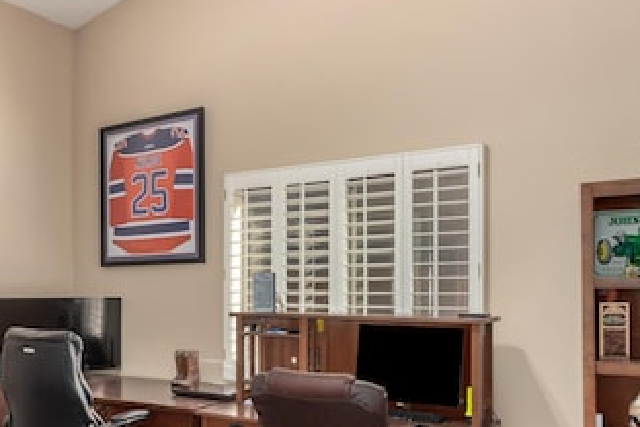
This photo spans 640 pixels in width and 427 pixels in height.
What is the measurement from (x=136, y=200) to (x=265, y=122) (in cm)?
113

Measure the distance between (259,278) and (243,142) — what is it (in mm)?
973

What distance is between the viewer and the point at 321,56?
378 cm

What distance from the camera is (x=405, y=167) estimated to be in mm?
3432

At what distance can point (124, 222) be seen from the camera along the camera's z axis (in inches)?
174

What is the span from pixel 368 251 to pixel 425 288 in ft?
1.20

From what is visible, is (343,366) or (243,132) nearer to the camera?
(343,366)

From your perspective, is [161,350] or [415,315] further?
[161,350]

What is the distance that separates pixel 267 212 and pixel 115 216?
1.30 metres

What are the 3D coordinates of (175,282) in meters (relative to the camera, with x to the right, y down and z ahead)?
(-0.97, 0.46, 4.17)

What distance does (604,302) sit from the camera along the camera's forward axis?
2.80m

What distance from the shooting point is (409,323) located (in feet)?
9.94

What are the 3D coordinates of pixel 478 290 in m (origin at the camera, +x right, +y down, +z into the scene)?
(0.76, 0.38, 3.18)

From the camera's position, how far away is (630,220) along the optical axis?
2.86 meters

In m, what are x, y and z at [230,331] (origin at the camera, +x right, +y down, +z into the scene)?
(-0.56, 0.73, 3.88)

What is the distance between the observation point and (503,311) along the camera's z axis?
10.4 ft

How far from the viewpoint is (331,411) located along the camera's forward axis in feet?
7.38

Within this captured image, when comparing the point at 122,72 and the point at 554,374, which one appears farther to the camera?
the point at 122,72

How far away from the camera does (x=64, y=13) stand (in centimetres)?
460

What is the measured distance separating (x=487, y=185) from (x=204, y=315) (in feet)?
6.24

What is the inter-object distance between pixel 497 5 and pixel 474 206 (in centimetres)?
98
